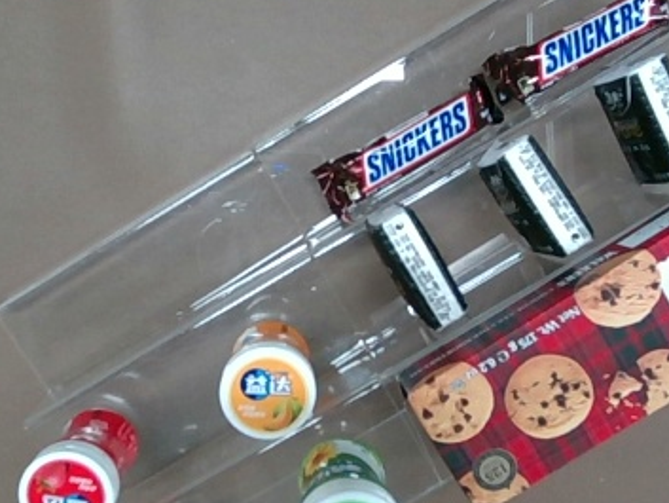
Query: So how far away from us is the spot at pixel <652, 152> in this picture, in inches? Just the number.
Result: 17.7
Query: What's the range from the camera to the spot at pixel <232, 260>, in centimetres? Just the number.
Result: 57.9
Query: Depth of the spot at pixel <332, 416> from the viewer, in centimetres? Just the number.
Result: 48.8
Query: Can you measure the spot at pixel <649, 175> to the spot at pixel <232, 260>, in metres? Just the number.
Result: 0.297
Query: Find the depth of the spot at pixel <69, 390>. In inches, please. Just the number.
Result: 22.7
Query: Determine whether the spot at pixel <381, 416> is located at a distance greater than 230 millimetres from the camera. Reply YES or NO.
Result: YES.
